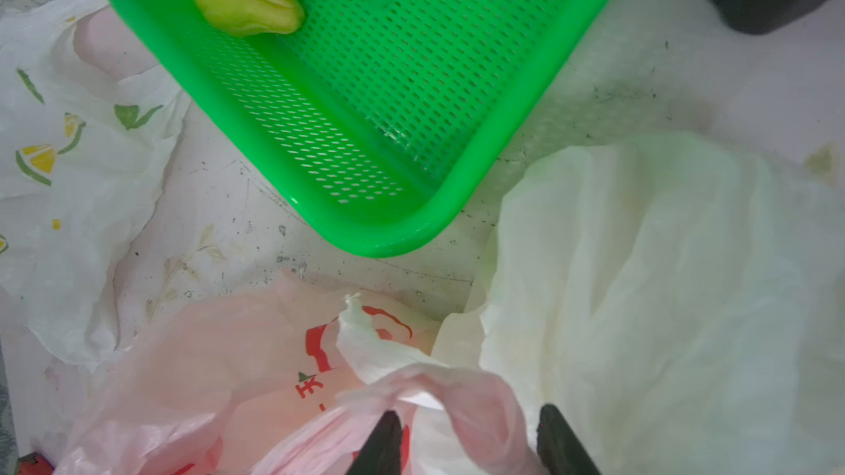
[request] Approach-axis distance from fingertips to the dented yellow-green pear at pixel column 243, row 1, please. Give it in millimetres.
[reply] About 277 mm along the axis.
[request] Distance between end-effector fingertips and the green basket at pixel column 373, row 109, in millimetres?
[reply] Something like 265 mm.
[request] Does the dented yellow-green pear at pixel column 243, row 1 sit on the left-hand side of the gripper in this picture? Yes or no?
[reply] yes
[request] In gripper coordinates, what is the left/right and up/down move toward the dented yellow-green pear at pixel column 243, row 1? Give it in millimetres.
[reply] Move 187 mm left and 113 mm up.
